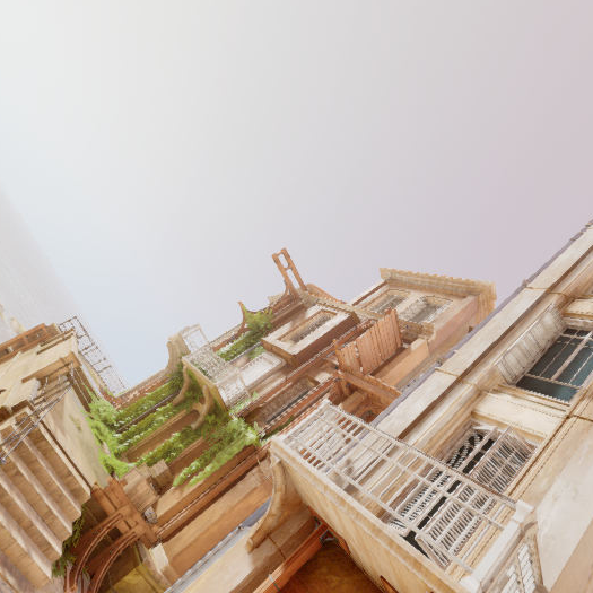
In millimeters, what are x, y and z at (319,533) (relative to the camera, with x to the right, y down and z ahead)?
(316, 3460, 5106)

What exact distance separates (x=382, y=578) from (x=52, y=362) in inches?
417

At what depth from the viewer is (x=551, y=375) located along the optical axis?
24.9ft

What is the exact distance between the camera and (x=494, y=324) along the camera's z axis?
881 centimetres

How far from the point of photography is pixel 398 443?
495 centimetres

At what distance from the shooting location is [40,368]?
1027 centimetres

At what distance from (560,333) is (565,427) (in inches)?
132

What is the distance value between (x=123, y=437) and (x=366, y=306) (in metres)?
13.2

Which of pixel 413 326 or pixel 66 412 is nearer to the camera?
pixel 66 412

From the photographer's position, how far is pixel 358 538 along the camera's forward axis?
4.32 m

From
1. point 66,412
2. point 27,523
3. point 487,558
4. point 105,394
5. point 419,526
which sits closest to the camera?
point 487,558

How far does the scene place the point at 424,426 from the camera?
22.4 ft

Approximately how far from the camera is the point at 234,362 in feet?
60.5

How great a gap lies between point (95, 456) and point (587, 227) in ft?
57.3

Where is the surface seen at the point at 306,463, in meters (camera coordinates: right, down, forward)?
(0.13, 2.39, 5.03)

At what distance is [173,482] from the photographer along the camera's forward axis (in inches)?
463

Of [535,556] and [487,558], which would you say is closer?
[487,558]

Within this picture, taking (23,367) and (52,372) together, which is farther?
(23,367)

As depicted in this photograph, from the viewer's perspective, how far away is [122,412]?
15999 millimetres

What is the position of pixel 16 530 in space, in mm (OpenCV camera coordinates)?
(-5266, 4413, 6226)

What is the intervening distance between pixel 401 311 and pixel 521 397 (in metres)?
11.1

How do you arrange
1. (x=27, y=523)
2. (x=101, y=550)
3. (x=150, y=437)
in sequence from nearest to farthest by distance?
1. (x=27, y=523)
2. (x=101, y=550)
3. (x=150, y=437)

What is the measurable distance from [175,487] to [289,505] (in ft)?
26.0
